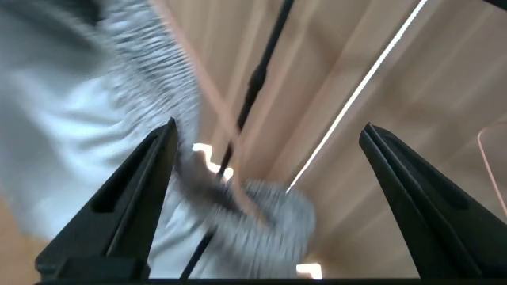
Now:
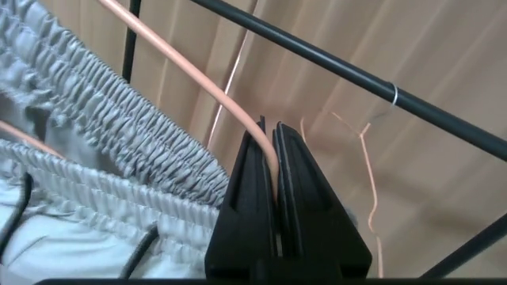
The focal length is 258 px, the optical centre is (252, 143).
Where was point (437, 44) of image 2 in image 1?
out of view
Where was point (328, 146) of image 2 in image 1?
out of view
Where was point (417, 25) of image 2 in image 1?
out of view
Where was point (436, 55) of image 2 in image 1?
out of view
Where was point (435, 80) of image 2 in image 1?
out of view
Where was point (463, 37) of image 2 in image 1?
out of view
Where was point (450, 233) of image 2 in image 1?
out of view
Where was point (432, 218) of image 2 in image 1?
out of view
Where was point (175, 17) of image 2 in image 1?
out of view
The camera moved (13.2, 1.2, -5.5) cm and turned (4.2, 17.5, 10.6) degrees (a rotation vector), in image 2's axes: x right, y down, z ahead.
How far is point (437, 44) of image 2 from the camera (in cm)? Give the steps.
Match in image 1: out of view, so can't triangulate
Estimated depth ≈ 48.7 cm
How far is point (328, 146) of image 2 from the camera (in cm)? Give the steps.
Match in image 1: out of view, so can't triangulate
Estimated depth ≈ 66.9 cm
